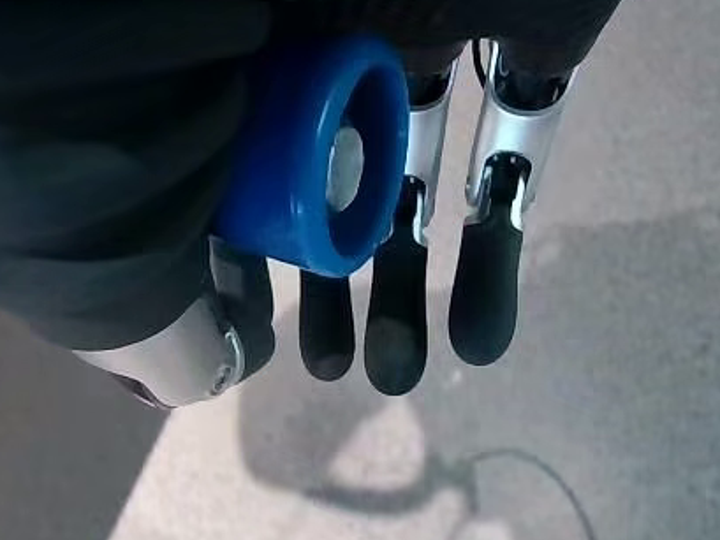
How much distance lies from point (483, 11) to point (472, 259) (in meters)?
0.065

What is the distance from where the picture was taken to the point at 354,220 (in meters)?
0.097

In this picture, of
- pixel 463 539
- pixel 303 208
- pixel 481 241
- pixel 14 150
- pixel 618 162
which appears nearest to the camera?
pixel 14 150

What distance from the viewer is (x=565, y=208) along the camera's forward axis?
47.7 cm

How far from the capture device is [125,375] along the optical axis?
0.086 meters

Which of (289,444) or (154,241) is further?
(289,444)

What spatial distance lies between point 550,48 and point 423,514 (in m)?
0.361

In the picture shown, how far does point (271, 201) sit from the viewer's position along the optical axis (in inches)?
3.14

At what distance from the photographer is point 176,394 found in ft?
0.312

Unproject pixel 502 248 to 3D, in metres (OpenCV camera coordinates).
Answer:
(0.036, -0.005, 0.144)

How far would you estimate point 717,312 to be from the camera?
16.42 inches

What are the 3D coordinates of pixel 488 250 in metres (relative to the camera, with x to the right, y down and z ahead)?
(0.032, -0.005, 0.143)

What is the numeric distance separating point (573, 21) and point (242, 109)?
6.2 centimetres

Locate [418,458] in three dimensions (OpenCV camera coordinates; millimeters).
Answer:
(44, 144, 411)

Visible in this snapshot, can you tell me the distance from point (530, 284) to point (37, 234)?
0.433 metres

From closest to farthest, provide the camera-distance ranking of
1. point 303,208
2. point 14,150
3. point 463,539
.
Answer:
point 14,150
point 303,208
point 463,539

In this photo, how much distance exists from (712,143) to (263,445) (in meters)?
0.440

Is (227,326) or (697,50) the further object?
(697,50)

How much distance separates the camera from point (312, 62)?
0.262 ft

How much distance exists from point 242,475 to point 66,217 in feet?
1.372

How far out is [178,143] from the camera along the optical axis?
6.0 cm

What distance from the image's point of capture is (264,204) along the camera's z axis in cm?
8.0
